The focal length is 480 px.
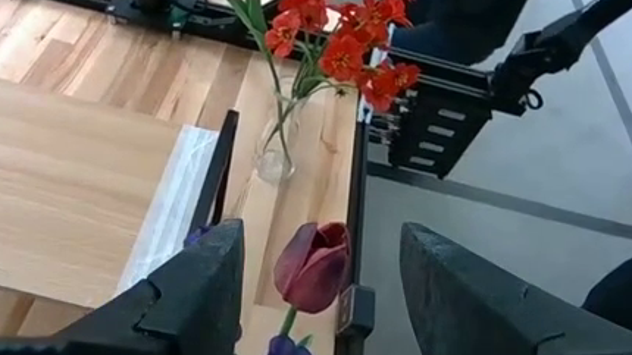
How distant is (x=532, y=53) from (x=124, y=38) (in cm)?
63.0

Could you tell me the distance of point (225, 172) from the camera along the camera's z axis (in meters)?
0.466

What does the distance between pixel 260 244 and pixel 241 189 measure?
0.081m

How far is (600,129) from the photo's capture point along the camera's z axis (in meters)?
2.312

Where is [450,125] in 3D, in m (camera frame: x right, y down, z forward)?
(0.233, -0.092, 0.845)

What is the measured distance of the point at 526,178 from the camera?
2019 mm

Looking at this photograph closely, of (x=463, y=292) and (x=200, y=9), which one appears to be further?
(x=200, y=9)

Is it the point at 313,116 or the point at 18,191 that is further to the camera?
the point at 313,116

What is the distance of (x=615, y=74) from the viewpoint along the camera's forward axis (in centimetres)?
262.3

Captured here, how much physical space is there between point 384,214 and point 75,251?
144.8 centimetres

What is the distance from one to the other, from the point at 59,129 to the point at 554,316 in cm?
45.1

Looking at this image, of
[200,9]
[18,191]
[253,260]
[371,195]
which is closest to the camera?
[18,191]

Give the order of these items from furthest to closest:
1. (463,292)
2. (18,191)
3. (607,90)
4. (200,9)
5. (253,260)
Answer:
(607,90)
(200,9)
(253,260)
(18,191)
(463,292)

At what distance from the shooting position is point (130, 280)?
0.359 metres

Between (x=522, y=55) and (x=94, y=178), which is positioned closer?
(x=94, y=178)

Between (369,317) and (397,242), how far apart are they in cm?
121.5

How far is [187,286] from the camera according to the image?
2.79 inches

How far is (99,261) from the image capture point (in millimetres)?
360

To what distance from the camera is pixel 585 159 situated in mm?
2167

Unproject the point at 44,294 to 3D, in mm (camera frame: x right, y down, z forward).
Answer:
(-199, 86, 337)

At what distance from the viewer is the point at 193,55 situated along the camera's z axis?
2.423 ft

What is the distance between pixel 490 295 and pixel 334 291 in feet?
0.538

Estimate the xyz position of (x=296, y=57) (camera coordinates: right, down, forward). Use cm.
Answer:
(-3.4, -19.9, 78.4)
